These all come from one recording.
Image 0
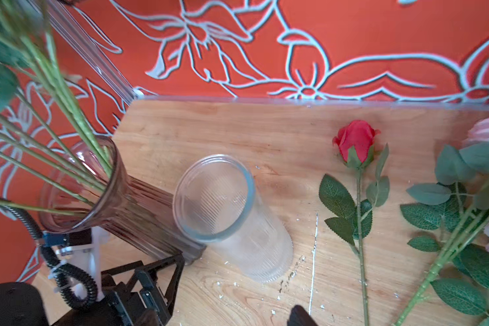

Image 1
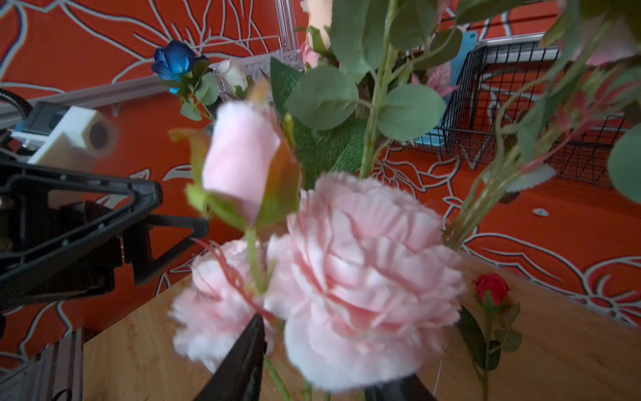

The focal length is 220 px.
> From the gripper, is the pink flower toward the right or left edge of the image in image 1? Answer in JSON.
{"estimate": "left"}
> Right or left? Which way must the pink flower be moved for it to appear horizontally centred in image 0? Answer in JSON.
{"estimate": "left"}
